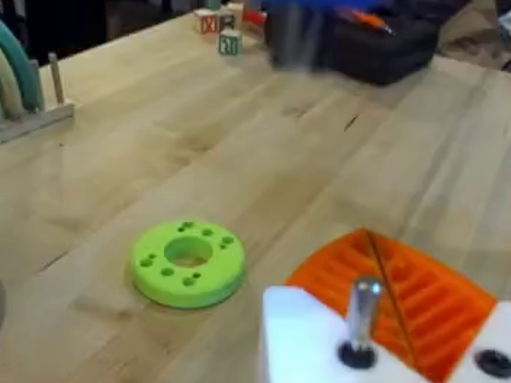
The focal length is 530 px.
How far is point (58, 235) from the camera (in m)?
0.445
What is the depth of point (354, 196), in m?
0.527
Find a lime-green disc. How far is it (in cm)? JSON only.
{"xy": [189, 253], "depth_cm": 42.5}
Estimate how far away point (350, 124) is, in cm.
66.3
